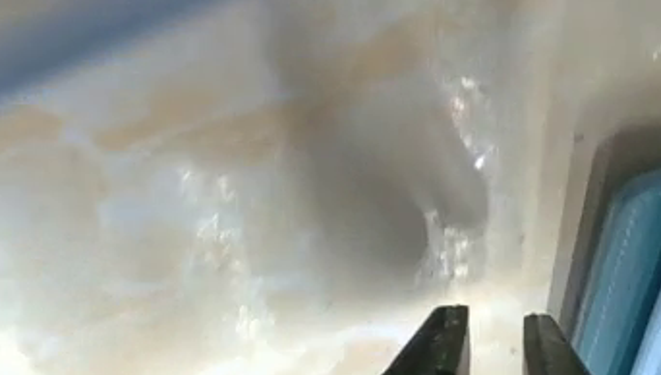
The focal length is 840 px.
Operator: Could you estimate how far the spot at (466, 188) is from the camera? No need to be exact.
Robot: Approx. 14 centimeters.
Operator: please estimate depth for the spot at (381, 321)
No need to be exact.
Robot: Approx. 16 centimeters.
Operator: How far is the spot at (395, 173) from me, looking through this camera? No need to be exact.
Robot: Approx. 13 centimeters.
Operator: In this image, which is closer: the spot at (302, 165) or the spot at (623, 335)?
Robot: The spot at (302, 165).
